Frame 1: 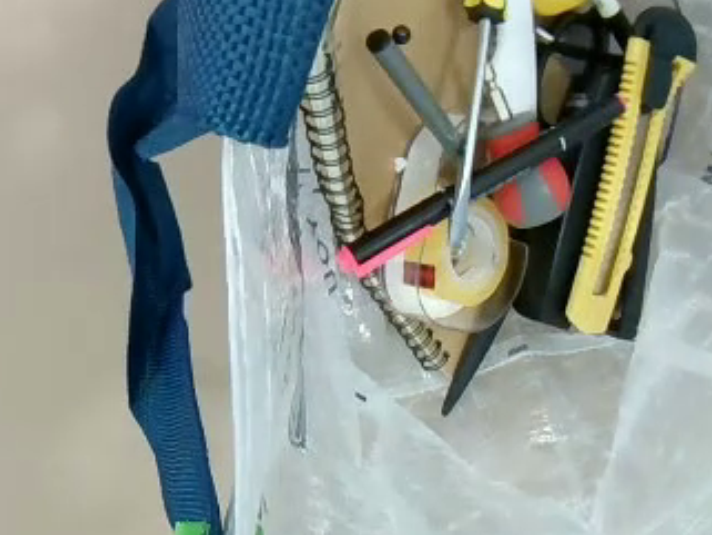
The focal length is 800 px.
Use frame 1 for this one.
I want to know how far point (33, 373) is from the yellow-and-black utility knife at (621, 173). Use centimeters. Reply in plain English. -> I'd say 27 cm.
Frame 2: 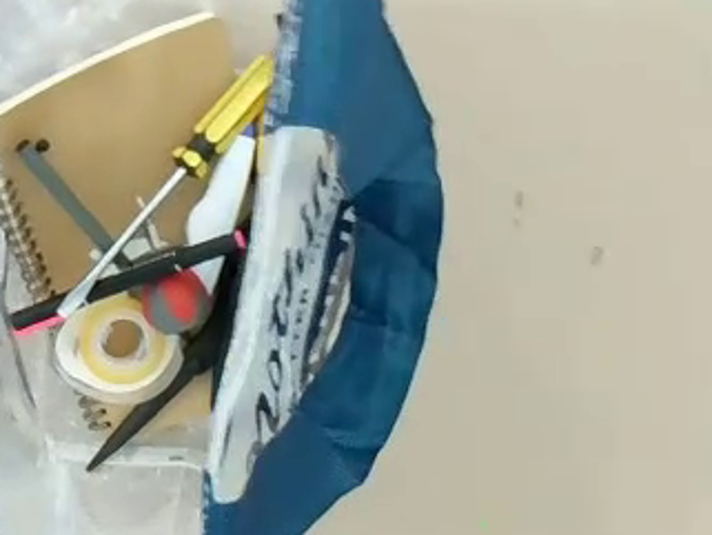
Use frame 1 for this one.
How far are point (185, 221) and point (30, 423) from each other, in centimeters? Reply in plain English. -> 12 cm or so.
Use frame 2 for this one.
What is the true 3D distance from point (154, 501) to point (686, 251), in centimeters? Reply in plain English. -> roughly 36 cm
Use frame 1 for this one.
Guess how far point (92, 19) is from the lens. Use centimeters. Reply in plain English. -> That's 32 cm.
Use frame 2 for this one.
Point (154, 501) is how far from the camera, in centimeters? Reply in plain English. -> 44 cm from the camera.
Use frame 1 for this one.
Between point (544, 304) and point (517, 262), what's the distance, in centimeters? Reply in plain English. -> Around 2 cm.
